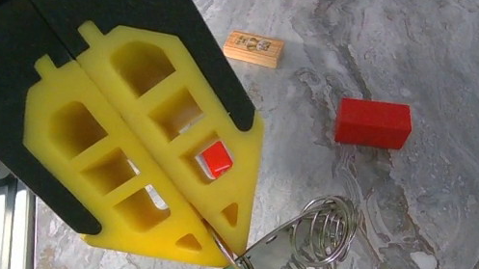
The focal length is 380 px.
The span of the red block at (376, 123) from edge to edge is 4 cm.
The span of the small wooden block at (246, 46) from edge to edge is 3 cm.
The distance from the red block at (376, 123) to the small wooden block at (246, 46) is 16 cm.
